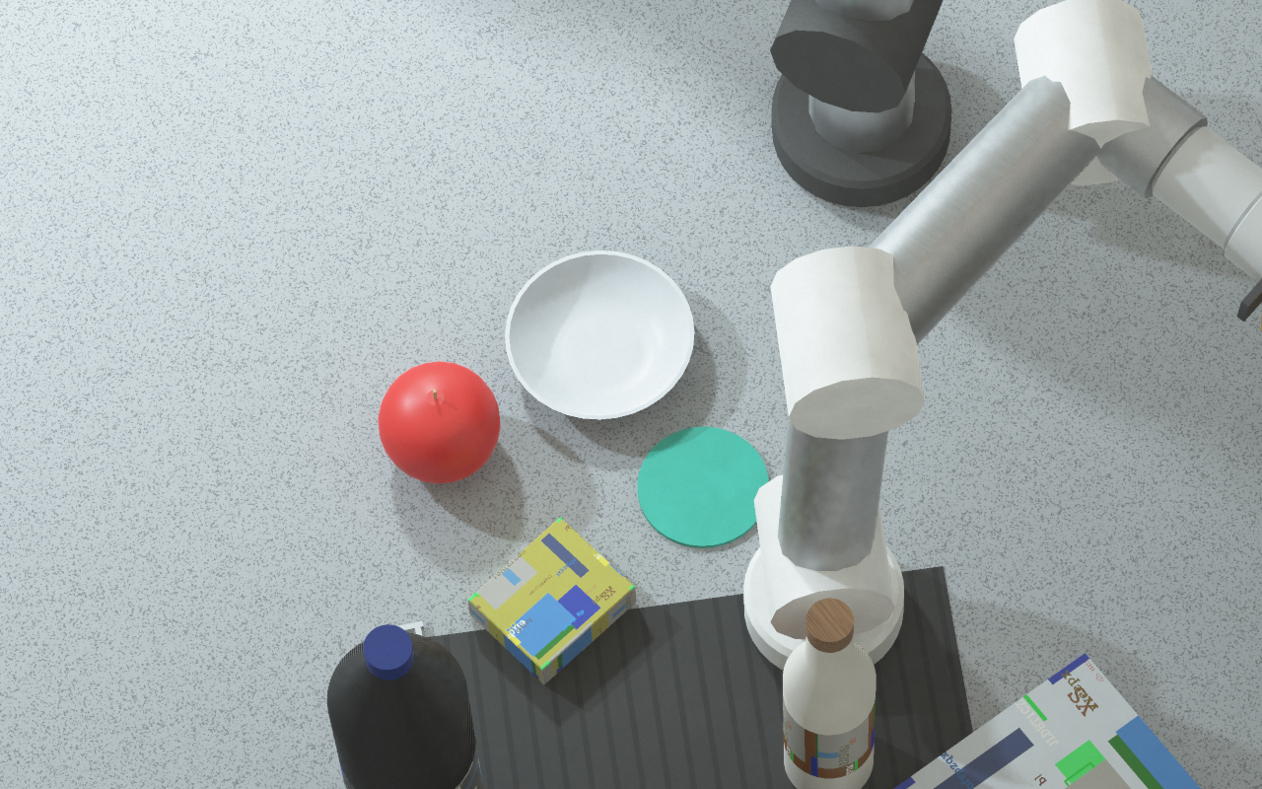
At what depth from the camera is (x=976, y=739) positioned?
10.693ft

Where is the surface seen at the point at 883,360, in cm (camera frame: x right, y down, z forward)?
(15.1, -2.0, 292.4)

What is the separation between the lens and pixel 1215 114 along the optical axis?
3.485m

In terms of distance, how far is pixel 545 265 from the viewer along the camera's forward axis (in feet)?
11.317

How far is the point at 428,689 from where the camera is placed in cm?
301.6

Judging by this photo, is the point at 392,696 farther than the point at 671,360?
No

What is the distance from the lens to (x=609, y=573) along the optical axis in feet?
10.869

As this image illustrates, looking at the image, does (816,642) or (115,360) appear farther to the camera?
(115,360)

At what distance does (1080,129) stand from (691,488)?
464 millimetres

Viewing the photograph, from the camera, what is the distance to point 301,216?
11.395 feet

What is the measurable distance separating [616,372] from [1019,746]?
0.395 metres

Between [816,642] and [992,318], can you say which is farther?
[992,318]

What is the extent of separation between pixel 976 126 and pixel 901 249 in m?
0.531

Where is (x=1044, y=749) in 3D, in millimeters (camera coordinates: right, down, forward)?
(274, 235, 3255)

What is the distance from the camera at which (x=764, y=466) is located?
3.370 meters

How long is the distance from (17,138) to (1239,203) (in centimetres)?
94.7

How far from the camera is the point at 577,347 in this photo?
3.416 meters

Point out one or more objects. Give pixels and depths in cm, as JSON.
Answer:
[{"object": "bottle", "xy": [828, 703], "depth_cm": 312.8}, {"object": "coaster", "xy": [701, 486], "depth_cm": 336.5}]
